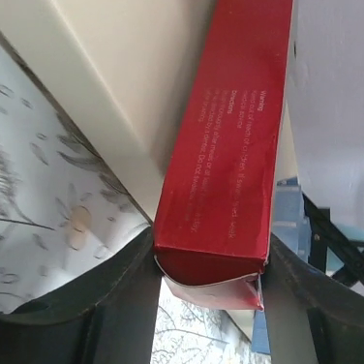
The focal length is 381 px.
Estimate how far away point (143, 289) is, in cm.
11.5
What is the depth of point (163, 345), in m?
0.229
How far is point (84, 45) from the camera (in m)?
0.108
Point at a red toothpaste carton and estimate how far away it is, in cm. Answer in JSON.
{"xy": [235, 122], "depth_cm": 14.9}
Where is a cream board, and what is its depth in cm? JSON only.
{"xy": [115, 44], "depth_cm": 12.3}
